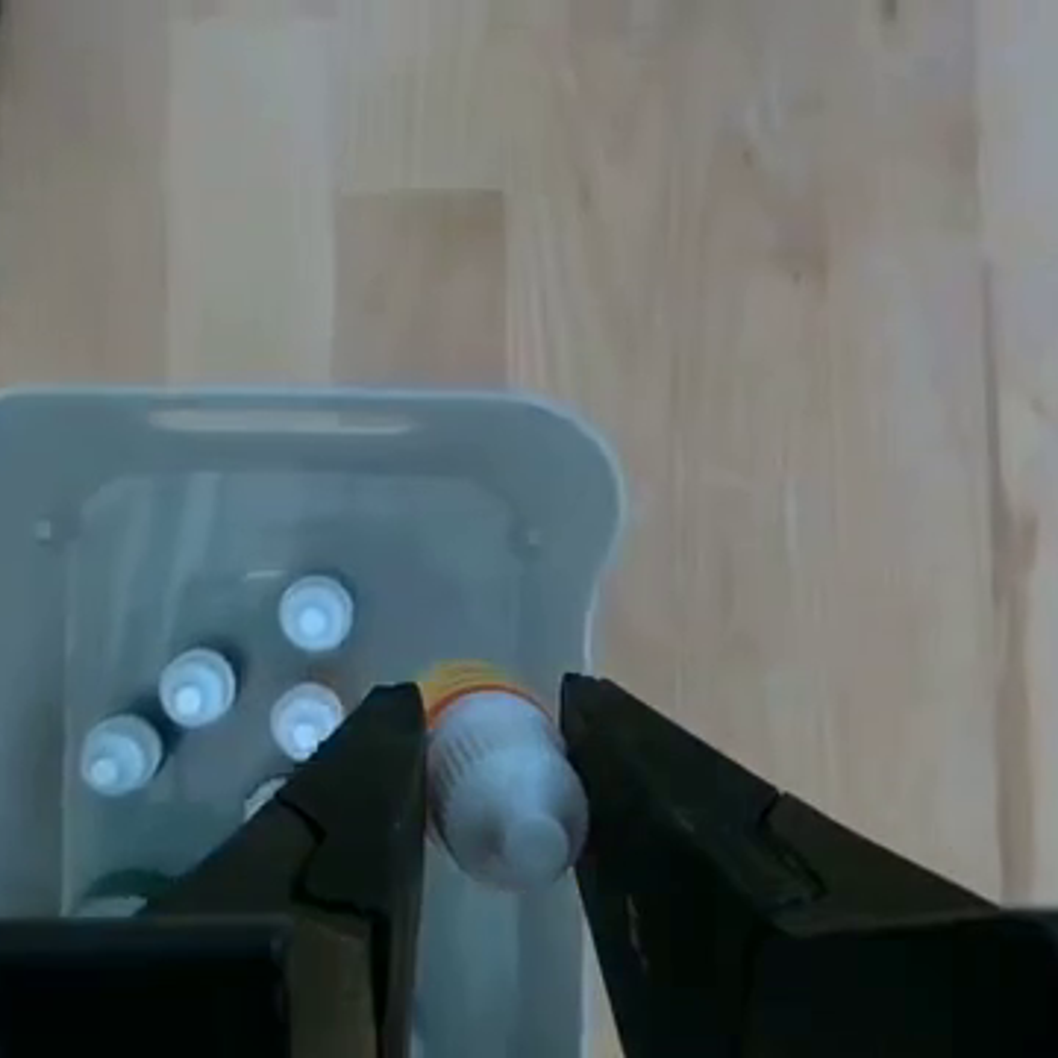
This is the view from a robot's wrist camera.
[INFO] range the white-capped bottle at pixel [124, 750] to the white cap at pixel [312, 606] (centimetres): 5.4
